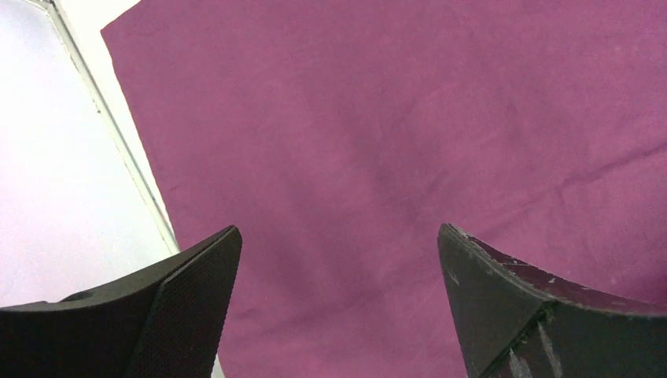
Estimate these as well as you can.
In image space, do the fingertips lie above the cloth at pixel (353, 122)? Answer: No.
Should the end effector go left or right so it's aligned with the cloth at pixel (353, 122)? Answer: Right.
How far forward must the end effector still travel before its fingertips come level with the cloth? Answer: 125 mm.
